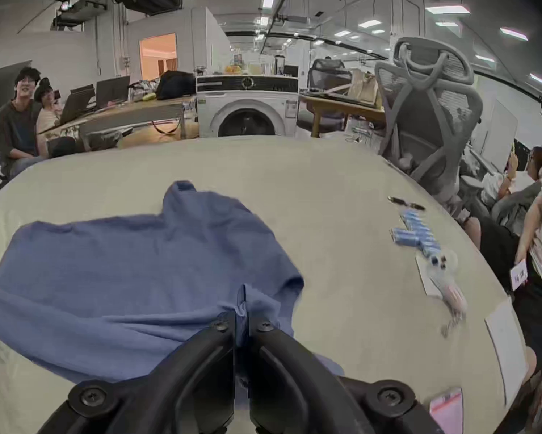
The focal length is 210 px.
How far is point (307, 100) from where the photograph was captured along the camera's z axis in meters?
1.052

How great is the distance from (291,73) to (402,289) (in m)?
7.885

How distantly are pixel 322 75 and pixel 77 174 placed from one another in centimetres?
238.6

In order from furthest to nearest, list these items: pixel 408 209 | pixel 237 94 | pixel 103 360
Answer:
pixel 237 94 > pixel 408 209 > pixel 103 360

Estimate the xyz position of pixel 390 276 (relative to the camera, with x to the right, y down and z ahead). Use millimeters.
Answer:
(202, 96, 302)

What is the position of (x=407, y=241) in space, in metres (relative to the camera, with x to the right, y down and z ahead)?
(0.287, 0.047, 0.374)

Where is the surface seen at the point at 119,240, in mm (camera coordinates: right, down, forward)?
(-262, 39, 290)

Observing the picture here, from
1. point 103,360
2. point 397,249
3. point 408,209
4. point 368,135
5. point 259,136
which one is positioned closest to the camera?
point 103,360

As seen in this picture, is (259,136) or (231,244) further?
(259,136)

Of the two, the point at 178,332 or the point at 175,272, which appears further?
the point at 175,272

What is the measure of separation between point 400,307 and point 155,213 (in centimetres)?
47.3

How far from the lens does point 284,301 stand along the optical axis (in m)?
0.249

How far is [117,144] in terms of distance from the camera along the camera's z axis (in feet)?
4.141

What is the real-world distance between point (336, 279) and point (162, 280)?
0.254m

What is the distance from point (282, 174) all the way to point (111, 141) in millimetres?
1610

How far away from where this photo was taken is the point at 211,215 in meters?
0.342

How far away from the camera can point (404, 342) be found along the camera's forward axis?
0.696ft

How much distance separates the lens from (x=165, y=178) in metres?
0.505

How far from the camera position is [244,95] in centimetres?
101.8

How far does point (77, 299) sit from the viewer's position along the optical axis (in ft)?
0.629

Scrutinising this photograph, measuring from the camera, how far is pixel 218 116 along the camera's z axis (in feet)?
3.547

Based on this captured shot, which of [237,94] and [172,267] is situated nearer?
[172,267]

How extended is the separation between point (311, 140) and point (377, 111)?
1.967 feet
